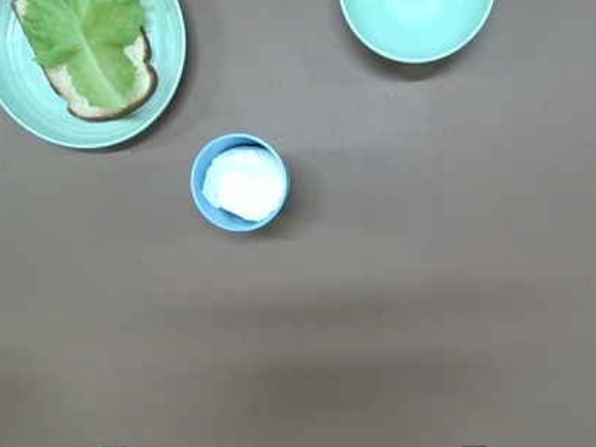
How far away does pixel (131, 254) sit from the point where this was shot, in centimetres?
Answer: around 58.1 centimetres
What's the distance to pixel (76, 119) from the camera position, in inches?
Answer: around 22.2 inches
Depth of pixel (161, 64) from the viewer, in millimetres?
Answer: around 555 millimetres
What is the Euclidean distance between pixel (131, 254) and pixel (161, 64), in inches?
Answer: around 7.5 inches
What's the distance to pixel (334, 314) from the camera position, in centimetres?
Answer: around 56.6 centimetres
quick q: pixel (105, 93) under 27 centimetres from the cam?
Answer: no
